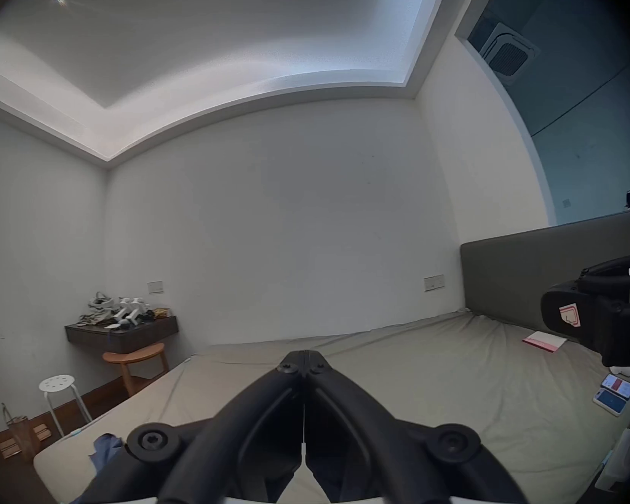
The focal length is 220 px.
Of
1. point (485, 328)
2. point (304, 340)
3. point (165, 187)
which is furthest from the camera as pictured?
point (165, 187)

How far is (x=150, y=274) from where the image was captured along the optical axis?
1487 millimetres

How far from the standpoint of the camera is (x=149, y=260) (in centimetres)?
149.5

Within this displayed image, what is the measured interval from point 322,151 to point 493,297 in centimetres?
156.0

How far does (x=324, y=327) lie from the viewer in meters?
1.43

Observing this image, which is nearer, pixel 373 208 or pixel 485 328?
pixel 485 328

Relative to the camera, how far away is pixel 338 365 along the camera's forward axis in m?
0.97

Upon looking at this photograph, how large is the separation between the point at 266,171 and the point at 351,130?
742mm

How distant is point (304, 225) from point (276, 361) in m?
0.89

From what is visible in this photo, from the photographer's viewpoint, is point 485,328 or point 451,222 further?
point 451,222

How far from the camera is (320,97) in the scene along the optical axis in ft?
4.97

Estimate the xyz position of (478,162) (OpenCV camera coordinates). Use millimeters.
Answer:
(1065, -585, 1071)

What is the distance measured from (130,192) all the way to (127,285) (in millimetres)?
905

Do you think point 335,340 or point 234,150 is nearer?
point 335,340

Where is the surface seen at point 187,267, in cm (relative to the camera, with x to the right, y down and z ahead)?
(-98.2, 11.6, 148.3)

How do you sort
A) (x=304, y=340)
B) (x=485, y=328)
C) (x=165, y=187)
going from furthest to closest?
(x=165, y=187), (x=304, y=340), (x=485, y=328)

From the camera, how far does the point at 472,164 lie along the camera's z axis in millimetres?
1138

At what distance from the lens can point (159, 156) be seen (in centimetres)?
156.4

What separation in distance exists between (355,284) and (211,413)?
1.14 metres

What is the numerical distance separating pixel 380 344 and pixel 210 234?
138.8 centimetres

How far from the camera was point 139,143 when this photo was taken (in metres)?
1.43

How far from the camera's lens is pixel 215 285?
57.81 inches

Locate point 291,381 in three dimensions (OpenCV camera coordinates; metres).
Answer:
(-0.009, 0.054, 0.079)
